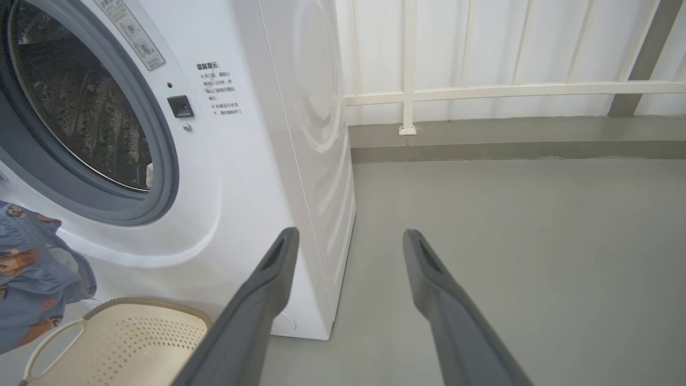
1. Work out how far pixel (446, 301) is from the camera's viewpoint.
Approx. 70 mm
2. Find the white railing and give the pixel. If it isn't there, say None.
(482, 91)
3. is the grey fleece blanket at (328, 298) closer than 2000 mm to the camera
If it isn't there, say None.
None
